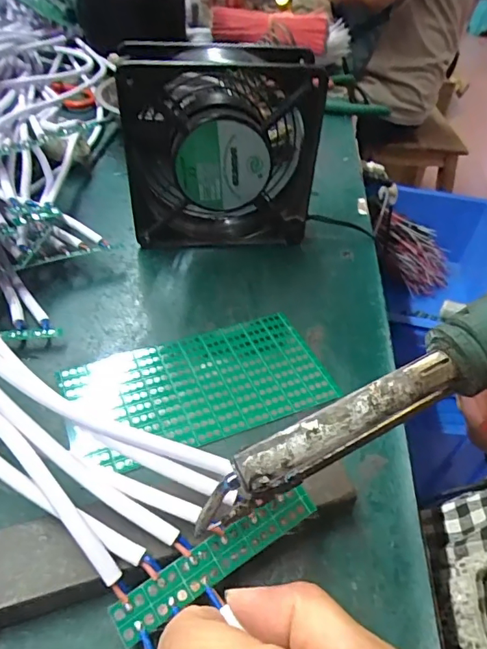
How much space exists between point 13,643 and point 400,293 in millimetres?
1074

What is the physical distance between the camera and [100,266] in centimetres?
32.3

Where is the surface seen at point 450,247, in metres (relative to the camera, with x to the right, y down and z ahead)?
(0.494, -0.184, 1.148)

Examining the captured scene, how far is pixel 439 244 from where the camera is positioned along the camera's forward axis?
114.5 centimetres

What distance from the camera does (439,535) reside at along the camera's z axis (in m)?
0.317

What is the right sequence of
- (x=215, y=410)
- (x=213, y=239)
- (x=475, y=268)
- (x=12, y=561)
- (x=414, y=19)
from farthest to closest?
(x=475, y=268) > (x=414, y=19) > (x=213, y=239) > (x=215, y=410) > (x=12, y=561)

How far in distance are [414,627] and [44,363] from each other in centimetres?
20.6

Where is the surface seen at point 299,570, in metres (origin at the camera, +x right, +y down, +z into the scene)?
(0.022, 0.095, 0.186)

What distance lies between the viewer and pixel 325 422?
15.8cm

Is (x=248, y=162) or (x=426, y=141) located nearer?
(x=248, y=162)

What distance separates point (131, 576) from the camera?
166 mm

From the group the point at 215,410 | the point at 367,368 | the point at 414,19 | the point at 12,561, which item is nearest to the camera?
the point at 12,561

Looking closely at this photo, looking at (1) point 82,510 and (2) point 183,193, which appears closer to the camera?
(1) point 82,510

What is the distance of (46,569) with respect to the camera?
0.167 meters

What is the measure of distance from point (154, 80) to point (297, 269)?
146 mm

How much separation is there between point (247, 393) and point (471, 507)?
19.4 cm

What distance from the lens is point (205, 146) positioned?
292mm

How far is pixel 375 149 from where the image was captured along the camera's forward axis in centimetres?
121.3

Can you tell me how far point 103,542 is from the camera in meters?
0.169

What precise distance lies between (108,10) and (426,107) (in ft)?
2.676

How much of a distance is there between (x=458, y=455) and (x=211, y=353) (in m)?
0.792

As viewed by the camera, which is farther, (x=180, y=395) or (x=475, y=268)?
(x=475, y=268)

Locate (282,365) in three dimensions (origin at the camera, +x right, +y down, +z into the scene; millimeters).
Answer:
(21, 23, 263)
